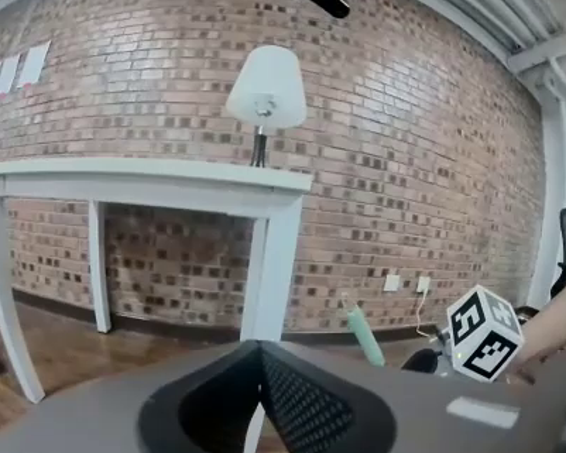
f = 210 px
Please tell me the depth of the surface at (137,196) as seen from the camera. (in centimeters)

30.4 centimeters

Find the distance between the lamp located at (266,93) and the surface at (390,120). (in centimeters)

88.4 centimeters

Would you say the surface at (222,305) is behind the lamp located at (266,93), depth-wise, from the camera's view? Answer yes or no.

Yes

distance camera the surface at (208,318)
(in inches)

36.7 inches

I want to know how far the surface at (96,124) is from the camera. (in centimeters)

73.2 centimeters

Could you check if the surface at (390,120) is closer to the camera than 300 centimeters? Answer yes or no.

Yes

